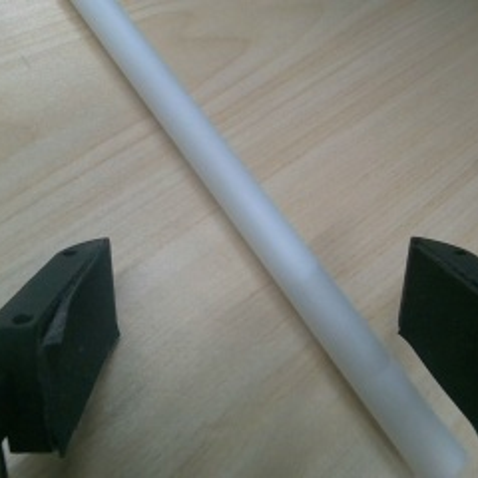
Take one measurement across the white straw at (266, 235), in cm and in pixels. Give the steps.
Physical span ~ 1.2 cm
Endpoints: (252, 247), (285, 222)
Span in the image = sqrt((285 - 252)**2 + (247 - 222)**2) = 41 px
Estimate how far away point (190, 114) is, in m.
0.13
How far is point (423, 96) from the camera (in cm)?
16.4
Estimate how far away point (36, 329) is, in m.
0.06
